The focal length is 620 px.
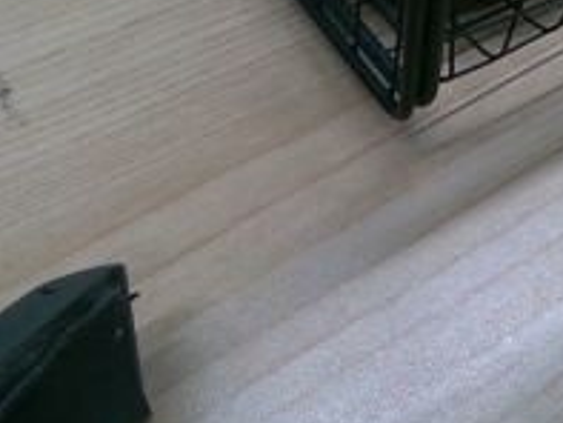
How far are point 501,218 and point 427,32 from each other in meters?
0.036

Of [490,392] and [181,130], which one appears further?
[181,130]

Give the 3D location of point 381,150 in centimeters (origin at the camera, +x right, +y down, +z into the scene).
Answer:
(1.9, -1.1, 11.6)

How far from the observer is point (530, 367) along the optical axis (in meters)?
0.092

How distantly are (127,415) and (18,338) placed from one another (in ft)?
0.084

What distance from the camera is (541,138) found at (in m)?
0.113

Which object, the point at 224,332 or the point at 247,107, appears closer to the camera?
the point at 224,332

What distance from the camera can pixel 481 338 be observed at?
0.313ft

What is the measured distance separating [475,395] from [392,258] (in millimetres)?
27

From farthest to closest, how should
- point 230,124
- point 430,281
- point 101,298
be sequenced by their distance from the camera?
1. point 230,124
2. point 430,281
3. point 101,298

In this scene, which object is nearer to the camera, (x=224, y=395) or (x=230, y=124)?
(x=224, y=395)

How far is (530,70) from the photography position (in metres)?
0.121

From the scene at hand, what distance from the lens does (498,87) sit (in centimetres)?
12.0

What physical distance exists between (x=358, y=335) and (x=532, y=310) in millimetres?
29

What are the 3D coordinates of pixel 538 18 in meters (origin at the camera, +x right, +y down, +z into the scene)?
(0.054, -0.041, 0.126)

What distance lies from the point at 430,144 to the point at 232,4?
0.056m

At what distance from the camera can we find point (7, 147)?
5.01 inches

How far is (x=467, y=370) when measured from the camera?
9.3 cm

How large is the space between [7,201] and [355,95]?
0.222 ft

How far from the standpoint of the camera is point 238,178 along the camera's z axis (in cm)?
11.7

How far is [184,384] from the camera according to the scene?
9.9 centimetres

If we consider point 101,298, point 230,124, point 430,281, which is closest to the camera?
point 101,298

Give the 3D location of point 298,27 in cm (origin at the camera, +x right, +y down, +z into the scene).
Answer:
(0.4, -3.9, 13.4)
